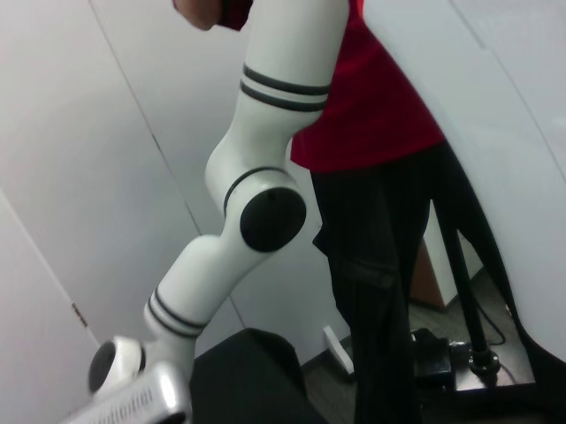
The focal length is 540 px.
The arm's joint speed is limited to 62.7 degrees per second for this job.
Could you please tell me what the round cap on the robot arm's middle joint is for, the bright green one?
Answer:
The round cap on the middle joint is actually black, not green, and the photo doesn't show what it is for.
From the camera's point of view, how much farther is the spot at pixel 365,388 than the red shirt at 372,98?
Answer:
About 30.4cm
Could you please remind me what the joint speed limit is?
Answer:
The joint speed limit is 62.7 degrees per second.
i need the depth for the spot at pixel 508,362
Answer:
About 148.8cm
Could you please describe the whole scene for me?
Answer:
A jointed robot arm runs through the view at a tilted angle, with a person standing close behind it. Pale panels fill the background on the left, and some dark equipment and cables can be seen near the floor at the lower right.
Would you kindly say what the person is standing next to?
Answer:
A jointed robot arm.
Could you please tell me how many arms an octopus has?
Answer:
An octopus has eight arms.
